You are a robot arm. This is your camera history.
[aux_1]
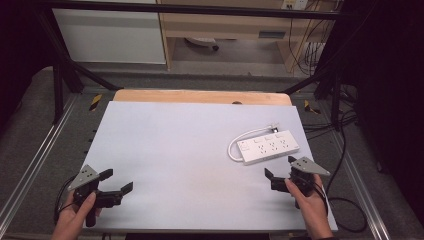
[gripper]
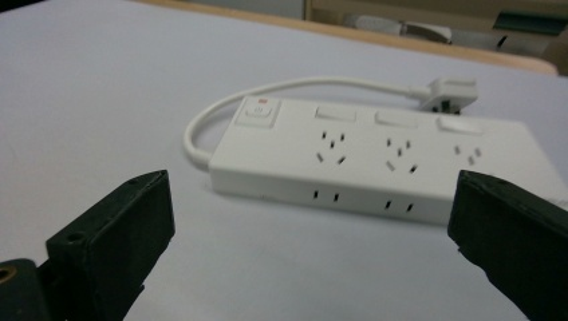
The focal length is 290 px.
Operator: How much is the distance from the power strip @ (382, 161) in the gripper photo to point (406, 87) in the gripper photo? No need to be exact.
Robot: 94mm or so.
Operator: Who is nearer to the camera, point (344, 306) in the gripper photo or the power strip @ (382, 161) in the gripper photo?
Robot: Point (344, 306) in the gripper photo is closest.
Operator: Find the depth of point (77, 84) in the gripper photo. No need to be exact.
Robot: About 310mm from the camera.
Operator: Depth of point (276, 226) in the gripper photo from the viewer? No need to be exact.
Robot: Maybe 179mm.
